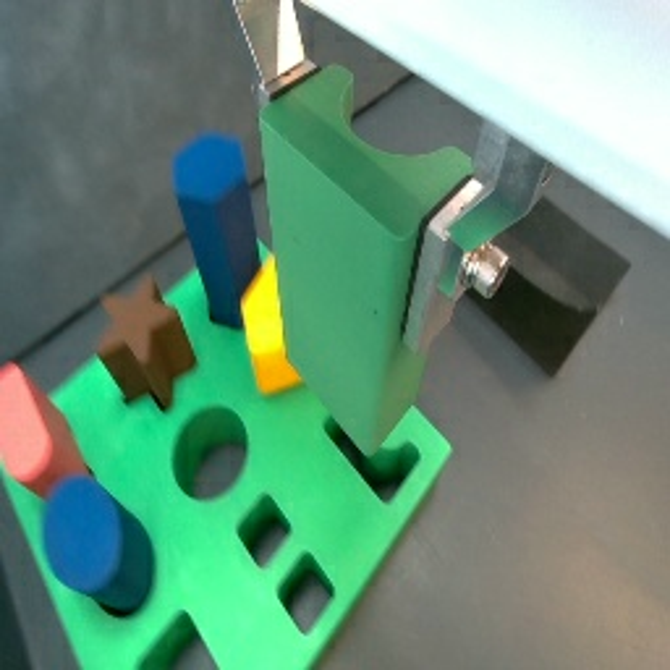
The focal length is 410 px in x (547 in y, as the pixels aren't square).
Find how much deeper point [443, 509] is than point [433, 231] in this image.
20.1cm
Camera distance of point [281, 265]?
17.6cm
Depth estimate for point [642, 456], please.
32.9cm
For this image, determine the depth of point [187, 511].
26.6cm
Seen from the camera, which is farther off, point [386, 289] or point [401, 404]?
point [401, 404]
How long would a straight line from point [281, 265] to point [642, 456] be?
32.9cm
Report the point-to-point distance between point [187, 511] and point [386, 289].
20.2cm
